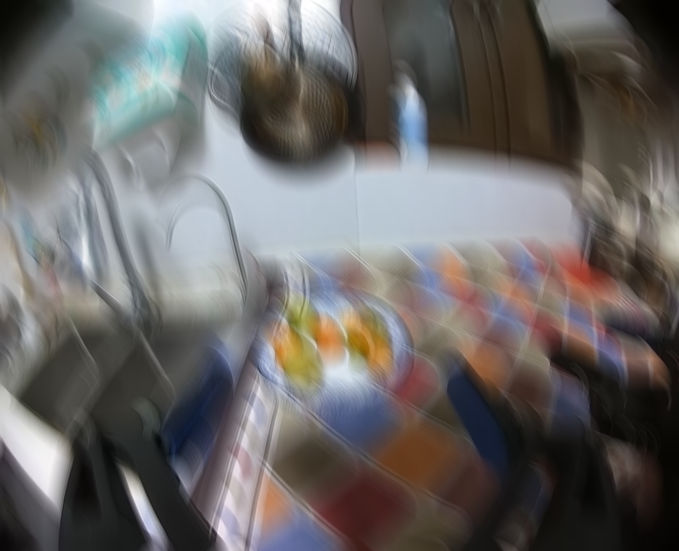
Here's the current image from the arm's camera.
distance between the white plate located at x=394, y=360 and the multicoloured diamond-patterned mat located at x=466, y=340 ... 5.0 in
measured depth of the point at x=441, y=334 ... 14.7 in
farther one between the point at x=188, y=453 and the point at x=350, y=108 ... the point at x=350, y=108
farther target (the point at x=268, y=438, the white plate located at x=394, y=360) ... the white plate located at x=394, y=360
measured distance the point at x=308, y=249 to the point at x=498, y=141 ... 21.9 in
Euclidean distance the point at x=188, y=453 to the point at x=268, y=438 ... 8.3 in
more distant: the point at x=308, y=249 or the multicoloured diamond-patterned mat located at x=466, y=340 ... the point at x=308, y=249
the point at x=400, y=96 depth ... 17.9 in
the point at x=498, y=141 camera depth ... 19.3 in
